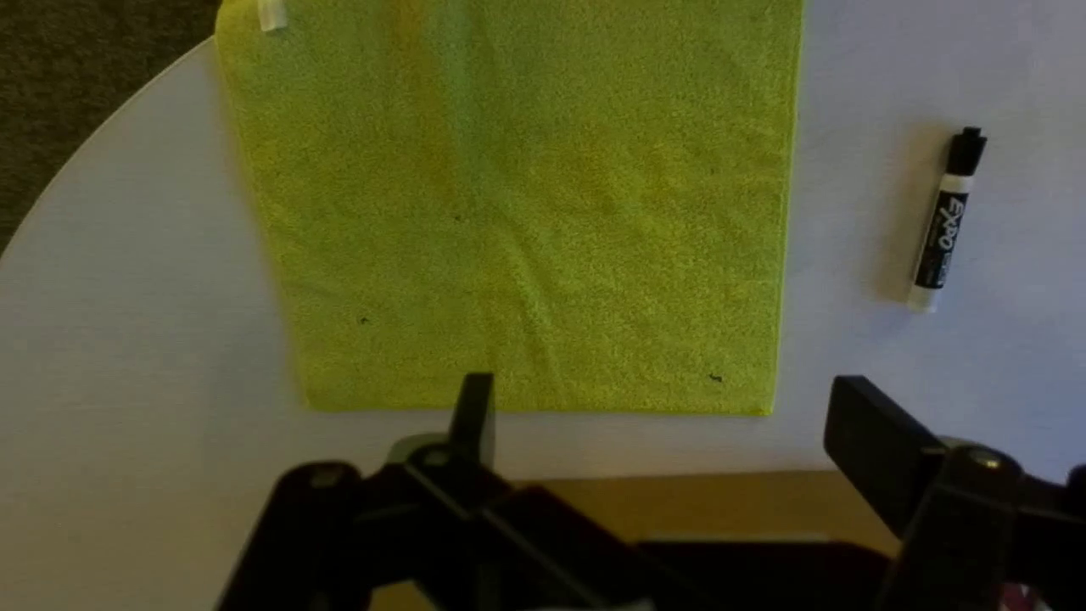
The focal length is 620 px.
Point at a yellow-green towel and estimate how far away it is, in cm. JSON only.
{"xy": [518, 155], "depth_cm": 41.5}
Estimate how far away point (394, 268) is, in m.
0.455
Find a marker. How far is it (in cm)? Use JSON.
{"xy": [967, 142], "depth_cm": 39.3}
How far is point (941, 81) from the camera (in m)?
0.382
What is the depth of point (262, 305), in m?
0.472
